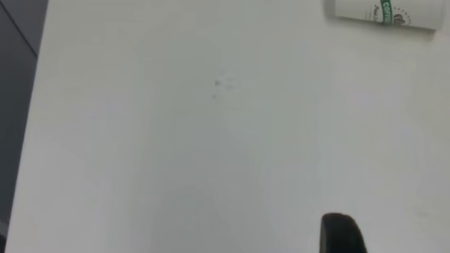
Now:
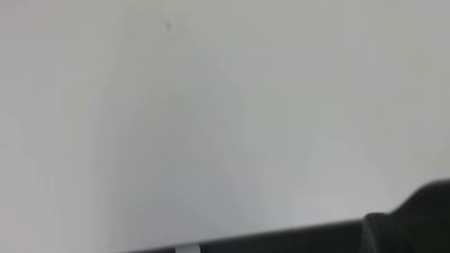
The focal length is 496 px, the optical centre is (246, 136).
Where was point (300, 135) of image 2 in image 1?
[336, 195]
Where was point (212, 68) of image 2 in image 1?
[255, 125]
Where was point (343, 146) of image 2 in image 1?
[378, 209]
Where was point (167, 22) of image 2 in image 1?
[217, 80]
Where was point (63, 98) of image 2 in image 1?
[115, 143]
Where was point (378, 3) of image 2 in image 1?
[417, 77]
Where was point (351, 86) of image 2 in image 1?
[388, 152]
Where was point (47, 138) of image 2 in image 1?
[95, 179]
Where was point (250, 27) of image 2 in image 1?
[293, 90]
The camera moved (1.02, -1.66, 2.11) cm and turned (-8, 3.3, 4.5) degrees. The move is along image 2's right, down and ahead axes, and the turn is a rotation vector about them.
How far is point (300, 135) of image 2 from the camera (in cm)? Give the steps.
In image 1: (336, 195)
Lens distortion: small
Without the rotation = (336, 195) rotated by (8, -3.3, -4.5) degrees = (308, 119)
Shift in y = 119 - 135 = -16 px
Pixels from centre = 119 - 136 = -17 px
Depth = (focal length * move down - pixels from centre * move ahead) / shift = (496 * (-1.66) - (-17) * 2.11) / (-16) = (-823.36 - (-35.87)) / (-16) = -787.49 / (-16) = 49.2 cm
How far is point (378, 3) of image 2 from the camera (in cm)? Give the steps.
In image 1: (417, 77)
Lens distortion: small
Without the rotation = (417, 77) rotated by (8, -3.3, -4.5) degrees = (382, -6)
Shift in y = -6 - 3 = -9 px, too small to triangulate
Depth: about 54.0 cm
